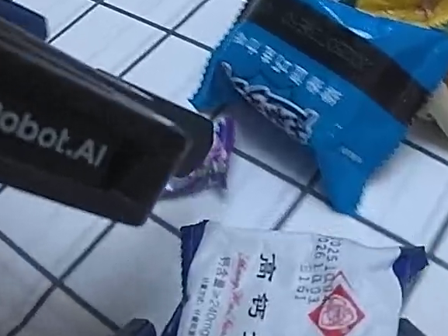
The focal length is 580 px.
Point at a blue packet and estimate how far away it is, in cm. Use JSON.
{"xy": [342, 78], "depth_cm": 18.0}
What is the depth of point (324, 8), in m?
0.18
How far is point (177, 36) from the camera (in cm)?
24.5
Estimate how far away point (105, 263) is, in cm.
18.2
